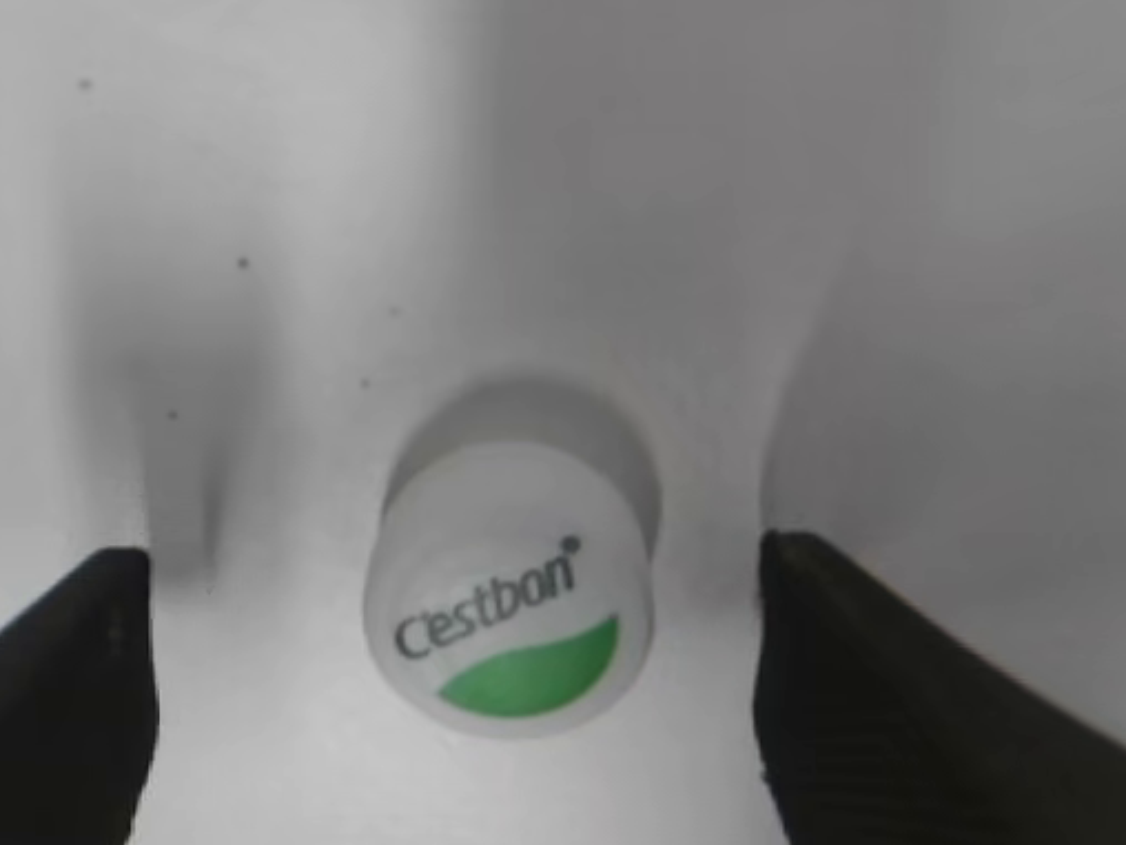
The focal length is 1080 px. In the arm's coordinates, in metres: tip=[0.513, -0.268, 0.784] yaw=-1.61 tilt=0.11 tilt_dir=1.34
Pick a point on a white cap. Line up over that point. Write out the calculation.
White cap: at (517, 586)
Going straight down, the gripper lands at: (455, 629)
Offset right in the picture ≈ 0.007 m
Offset up in the picture ≈ 0.008 m
Picture right, in the arm's axes = (cos(yaw), sin(yaw)) = (cos(-1.61), sin(-1.61)) = (-0.039, -0.999)
Picture up, in the arm's axes = (-sin(yaw), cos(yaw)) = (0.999, -0.039)
Move = offset right × picture right + offset up × picture up = 0.007 × (-0.039, -0.999) + 0.008 × (0.999, -0.039) = (0.008, -0.007) m
New position = tip + move = (0.513, -0.268) + (0.008, -0.007) = (0.521, -0.275) m
Length of the move = √(0.008² + (-0.007)²) = 0.011 m
Lined up before the move (within 0.02 m)? 0.011 < 0.02, so yes
